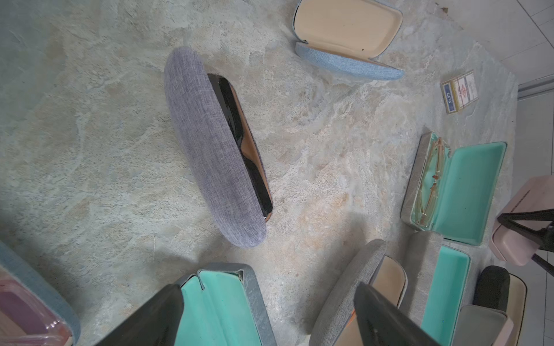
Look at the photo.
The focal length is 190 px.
Distance the end effector must still advance to draw level with the case @ (453, 179), in metres? Approx. 0.239m.
Is the case @ (453, 179) rightward of where the gripper currently is? yep
how far is the lid @ (347, 28) off the gripper centerline, left or right, in metres? Close to 0.107m right.
How far away along the pointing direction is the lid @ (347, 28) from the gripper fingertips, in metres? Around 0.264m forward.
